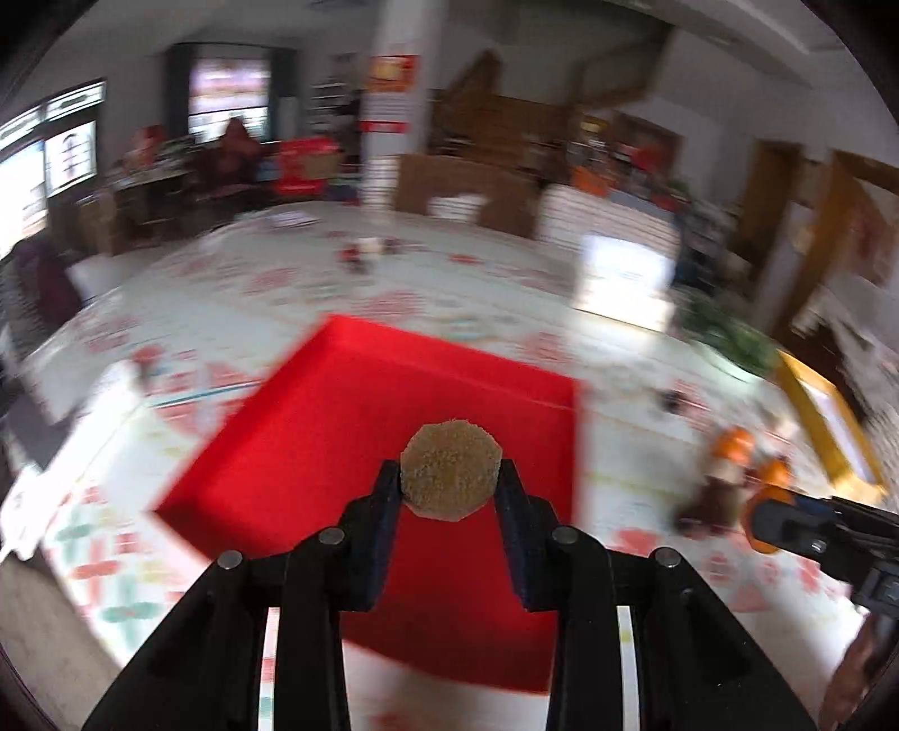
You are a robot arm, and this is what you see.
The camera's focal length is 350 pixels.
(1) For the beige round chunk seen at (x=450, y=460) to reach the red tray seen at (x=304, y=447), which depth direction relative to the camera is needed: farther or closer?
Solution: Farther
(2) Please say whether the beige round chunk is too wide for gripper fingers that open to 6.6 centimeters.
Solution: Nope
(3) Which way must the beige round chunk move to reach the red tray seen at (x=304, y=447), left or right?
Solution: Left
